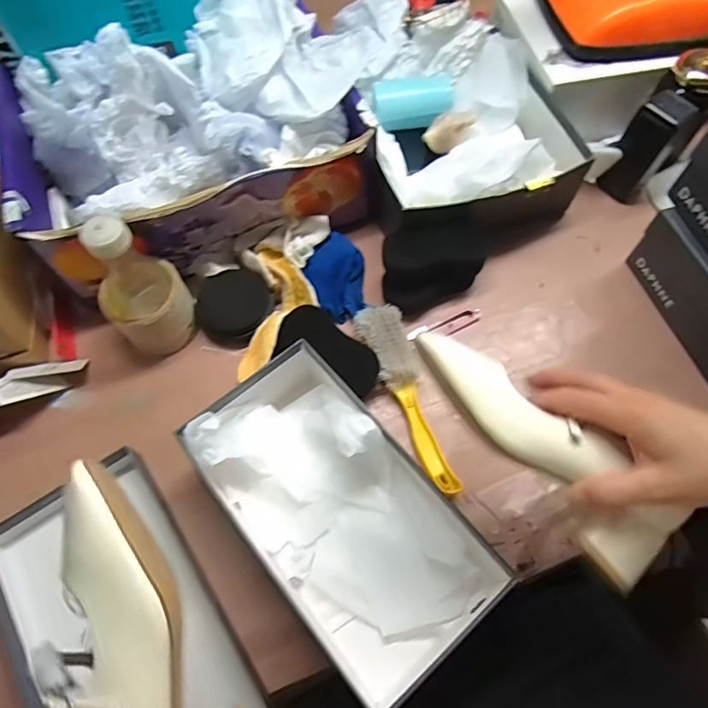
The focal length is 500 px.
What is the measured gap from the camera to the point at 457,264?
0.612 meters

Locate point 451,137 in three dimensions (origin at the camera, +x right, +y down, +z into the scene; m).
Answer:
(0.125, -0.280, 0.642)

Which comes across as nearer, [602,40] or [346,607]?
[346,607]

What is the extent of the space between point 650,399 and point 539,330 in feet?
0.968

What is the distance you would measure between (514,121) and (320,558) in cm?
61.2

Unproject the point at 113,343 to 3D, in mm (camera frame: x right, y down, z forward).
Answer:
(-292, -13, 602)

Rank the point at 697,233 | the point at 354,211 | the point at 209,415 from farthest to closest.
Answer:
1. the point at 354,211
2. the point at 697,233
3. the point at 209,415

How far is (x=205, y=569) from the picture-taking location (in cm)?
49.7

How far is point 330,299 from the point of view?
0.611m

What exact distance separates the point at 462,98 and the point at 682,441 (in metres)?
0.556

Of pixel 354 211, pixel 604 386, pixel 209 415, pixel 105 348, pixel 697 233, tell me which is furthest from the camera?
pixel 354 211

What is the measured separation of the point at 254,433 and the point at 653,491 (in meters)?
0.354

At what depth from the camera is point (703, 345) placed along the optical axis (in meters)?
0.564

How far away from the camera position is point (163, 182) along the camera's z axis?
528 mm

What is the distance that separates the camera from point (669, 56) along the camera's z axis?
622mm

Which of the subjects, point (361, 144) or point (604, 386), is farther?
point (361, 144)

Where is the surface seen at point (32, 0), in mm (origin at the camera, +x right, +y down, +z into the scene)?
(-374, -410, 577)

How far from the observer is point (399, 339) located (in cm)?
57.5

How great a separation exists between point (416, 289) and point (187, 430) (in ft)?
1.042

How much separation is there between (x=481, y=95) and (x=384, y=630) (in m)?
0.680

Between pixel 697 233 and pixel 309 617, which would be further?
pixel 697 233

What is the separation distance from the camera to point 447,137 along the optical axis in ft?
2.099

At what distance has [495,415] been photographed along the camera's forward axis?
1.120 feet
